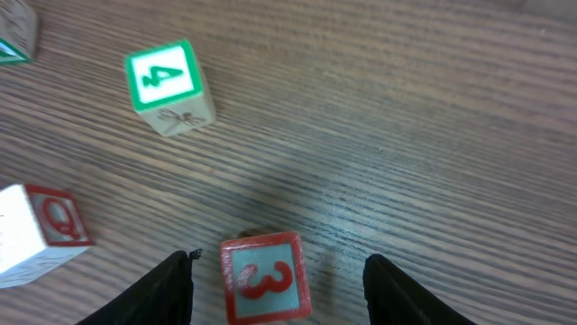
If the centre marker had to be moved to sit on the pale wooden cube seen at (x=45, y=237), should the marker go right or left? left
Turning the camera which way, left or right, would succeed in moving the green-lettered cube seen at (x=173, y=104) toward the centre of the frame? left
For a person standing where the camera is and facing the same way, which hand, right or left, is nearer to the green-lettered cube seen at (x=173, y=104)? left
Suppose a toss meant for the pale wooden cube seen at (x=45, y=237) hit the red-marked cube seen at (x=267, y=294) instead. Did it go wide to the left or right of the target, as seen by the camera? right
